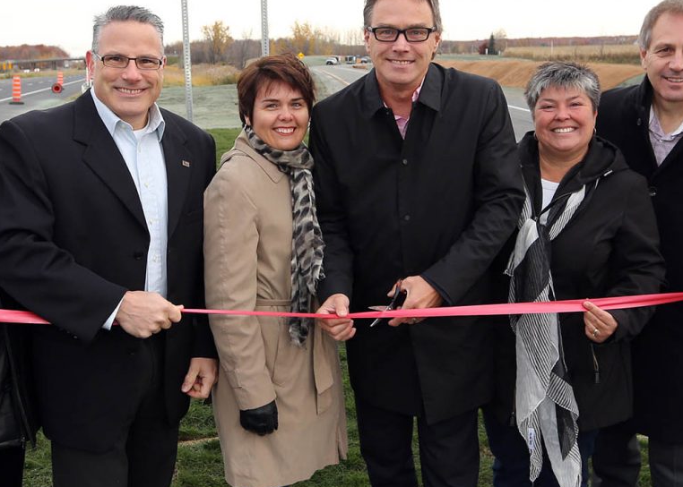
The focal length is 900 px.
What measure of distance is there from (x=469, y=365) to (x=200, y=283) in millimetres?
1054

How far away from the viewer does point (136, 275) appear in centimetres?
292

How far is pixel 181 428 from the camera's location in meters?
5.28

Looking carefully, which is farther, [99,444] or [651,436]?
[651,436]

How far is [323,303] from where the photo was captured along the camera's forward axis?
327 centimetres

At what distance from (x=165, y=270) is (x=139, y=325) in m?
0.31

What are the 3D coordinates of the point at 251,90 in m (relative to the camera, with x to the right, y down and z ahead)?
(-0.32, -0.54, 3.18)

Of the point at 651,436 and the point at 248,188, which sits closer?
the point at 248,188

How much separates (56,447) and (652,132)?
250 cm

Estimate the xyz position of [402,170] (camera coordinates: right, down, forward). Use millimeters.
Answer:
(218, -265, 3309)

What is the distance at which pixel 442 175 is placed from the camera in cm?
330

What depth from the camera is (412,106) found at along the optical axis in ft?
10.9

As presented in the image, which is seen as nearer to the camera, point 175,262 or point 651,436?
point 175,262

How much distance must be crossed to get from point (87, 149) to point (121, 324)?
0.58 meters

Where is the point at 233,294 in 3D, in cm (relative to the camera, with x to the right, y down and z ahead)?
(-37, 18, 307)

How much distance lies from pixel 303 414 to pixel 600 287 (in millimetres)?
1205

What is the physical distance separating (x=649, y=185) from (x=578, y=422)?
938mm

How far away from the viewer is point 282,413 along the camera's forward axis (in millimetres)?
3294

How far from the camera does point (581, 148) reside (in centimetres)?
342

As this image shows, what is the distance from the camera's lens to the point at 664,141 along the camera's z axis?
3.56 metres

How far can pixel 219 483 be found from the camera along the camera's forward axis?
14.9 feet
